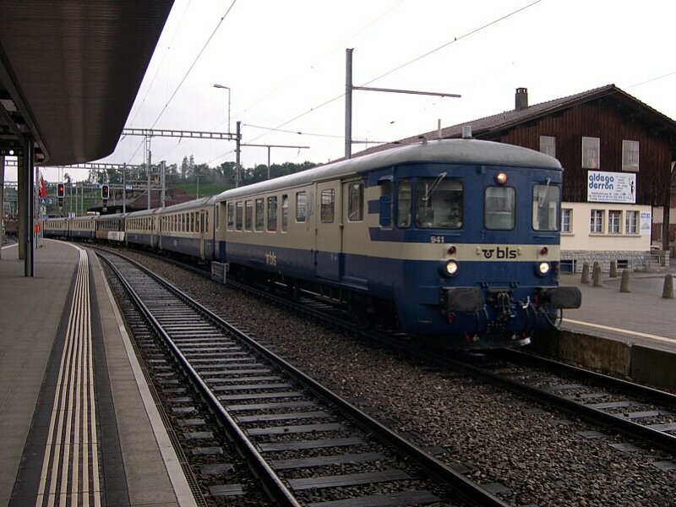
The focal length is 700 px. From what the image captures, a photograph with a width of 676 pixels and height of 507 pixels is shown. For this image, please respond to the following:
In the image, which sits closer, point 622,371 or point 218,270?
point 622,371

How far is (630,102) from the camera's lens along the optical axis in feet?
96.2

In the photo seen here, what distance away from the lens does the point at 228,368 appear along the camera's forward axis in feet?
31.0

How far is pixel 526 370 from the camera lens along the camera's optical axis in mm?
9273

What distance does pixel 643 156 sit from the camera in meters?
30.2

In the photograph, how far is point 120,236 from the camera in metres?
52.6

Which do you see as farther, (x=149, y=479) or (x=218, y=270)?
(x=218, y=270)

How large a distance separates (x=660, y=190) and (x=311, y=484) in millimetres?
29236

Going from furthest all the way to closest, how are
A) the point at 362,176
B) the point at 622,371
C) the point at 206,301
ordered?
the point at 206,301 → the point at 362,176 → the point at 622,371

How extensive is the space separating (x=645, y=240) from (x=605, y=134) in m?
4.89

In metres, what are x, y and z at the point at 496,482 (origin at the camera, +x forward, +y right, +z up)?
(5.22, 1.18, -1.71)

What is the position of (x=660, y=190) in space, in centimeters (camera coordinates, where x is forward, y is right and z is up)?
(3036, 1395, 272)

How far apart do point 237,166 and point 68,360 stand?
2044cm

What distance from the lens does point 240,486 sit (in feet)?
16.9

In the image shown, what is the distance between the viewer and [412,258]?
912 centimetres

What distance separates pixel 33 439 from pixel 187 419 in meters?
1.78

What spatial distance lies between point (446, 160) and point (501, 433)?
158 inches

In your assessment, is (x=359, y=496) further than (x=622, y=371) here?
No

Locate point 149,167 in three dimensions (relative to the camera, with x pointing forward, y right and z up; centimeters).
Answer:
(4588, -1229, 561)

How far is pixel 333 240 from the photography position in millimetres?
11945

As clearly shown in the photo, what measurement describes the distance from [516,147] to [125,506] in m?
7.47

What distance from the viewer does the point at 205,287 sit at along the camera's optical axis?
20.6 metres

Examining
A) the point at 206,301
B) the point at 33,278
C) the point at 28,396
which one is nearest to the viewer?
the point at 28,396
